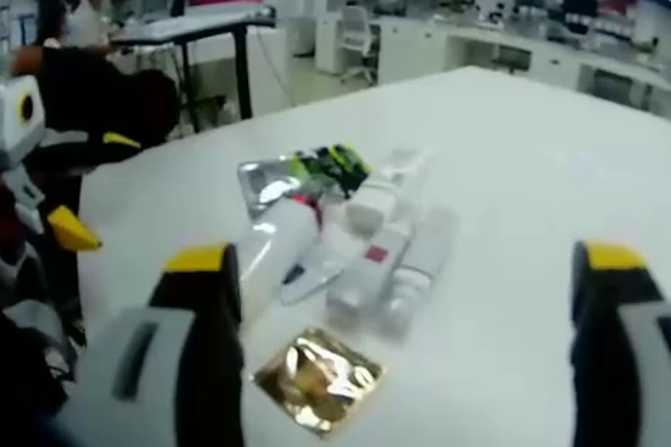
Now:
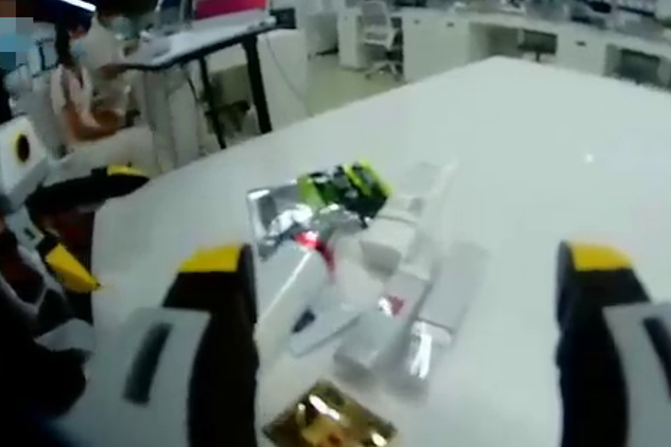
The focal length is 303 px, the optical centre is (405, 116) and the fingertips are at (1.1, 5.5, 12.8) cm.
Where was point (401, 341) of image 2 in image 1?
[385, 286]
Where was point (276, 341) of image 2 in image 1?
[265, 292]
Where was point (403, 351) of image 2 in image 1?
[387, 294]
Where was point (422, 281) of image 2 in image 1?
[403, 237]
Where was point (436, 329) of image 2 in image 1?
[416, 274]
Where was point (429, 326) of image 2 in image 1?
[410, 272]
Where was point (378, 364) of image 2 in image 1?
[364, 305]
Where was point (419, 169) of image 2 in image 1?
[398, 152]
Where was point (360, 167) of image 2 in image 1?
[343, 149]
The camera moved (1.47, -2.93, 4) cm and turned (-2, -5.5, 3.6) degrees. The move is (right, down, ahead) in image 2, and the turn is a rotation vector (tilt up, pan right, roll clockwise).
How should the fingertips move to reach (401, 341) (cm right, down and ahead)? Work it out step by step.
Same point in image 1: (385, 286)
Lens distortion: too large to triangulate
Depth by eye ≈ 14.7 cm
Right of the camera ≈ -0.2 cm
Down from the camera ≈ 13.7 cm
Offset = (right, down, depth) - fingertips = (-0.2, 13.7, 14.7) - (1.1, 5.5, 12.8) = (-1.3, 8.2, 1.9) cm
Between the fingers? no
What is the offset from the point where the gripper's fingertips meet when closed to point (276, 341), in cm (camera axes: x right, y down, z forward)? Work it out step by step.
Same point in image 1: (265, 292)
Lens distortion: too large to triangulate
Depth by eye ≈ 15.0 cm
Right of the camera ≈ -8.8 cm
Down from the camera ≈ 15.4 cm
Offset = (right, down, depth) - fingertips = (-8.8, 15.4, 15.0) - (1.1, 5.5, 12.8) = (-9.9, 9.9, 2.2) cm
Between the fingers? no
